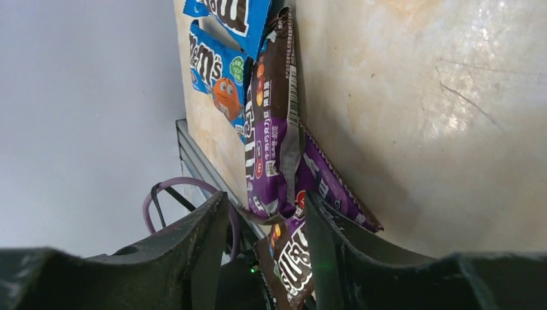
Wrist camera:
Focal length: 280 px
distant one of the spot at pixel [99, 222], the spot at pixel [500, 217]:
The spot at pixel [99, 222].
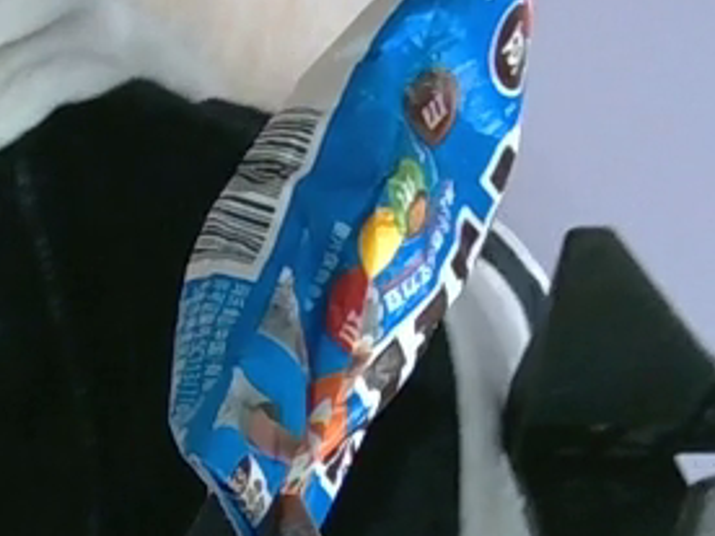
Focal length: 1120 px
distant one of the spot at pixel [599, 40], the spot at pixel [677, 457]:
The spot at pixel [599, 40].
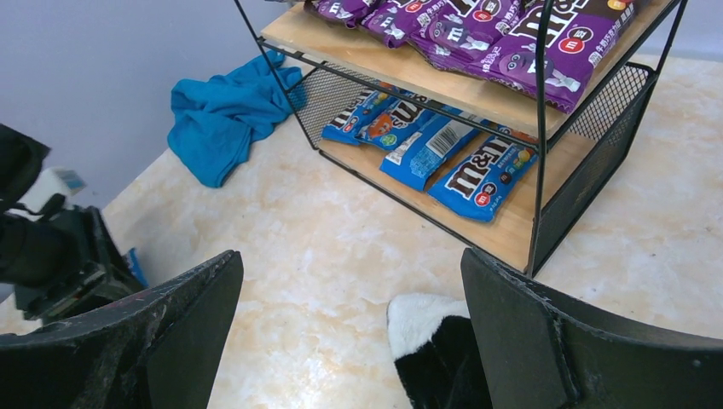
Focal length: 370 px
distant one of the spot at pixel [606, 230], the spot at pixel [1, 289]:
The spot at pixel [1, 289].
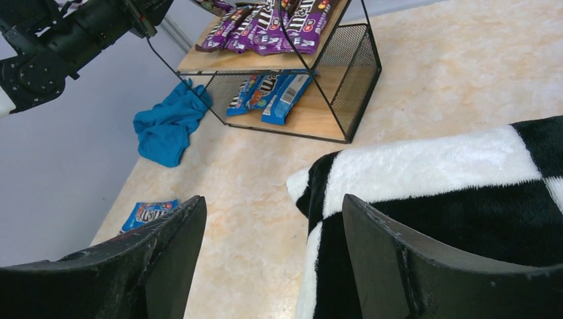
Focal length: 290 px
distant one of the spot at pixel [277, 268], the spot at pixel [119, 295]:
The spot at pixel [277, 268].
